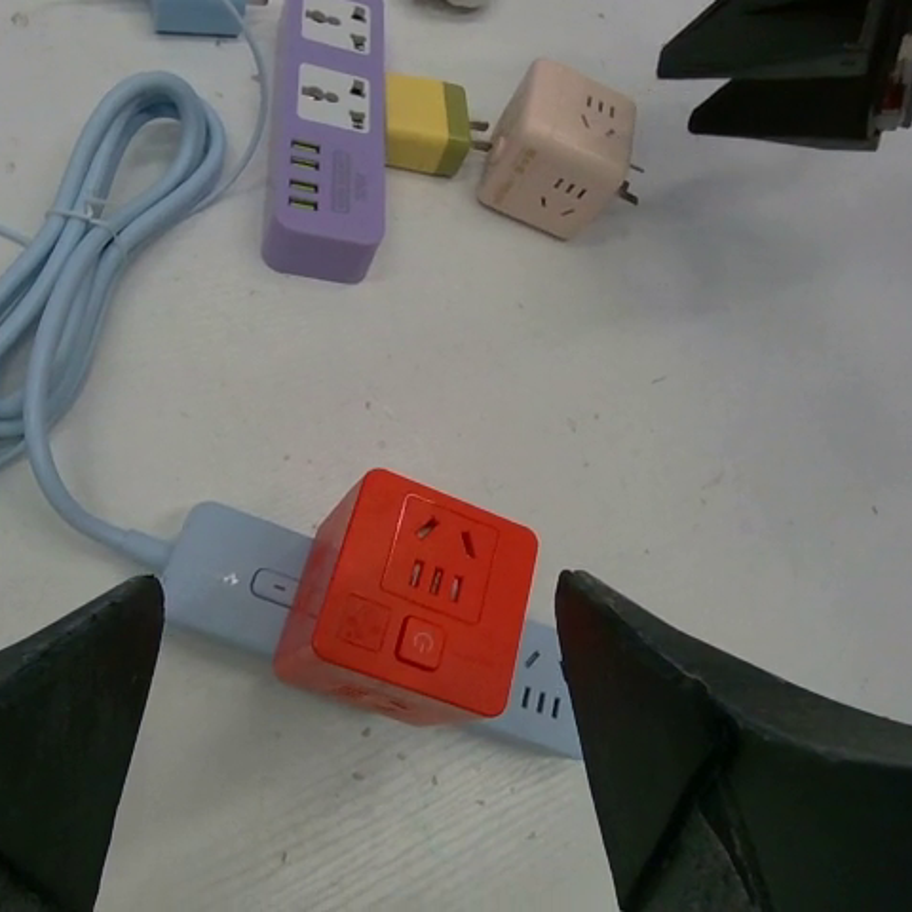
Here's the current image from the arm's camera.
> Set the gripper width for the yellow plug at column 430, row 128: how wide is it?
1.8 inches
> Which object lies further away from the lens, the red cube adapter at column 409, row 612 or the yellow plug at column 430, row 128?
the yellow plug
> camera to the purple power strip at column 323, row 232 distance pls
12.3 inches
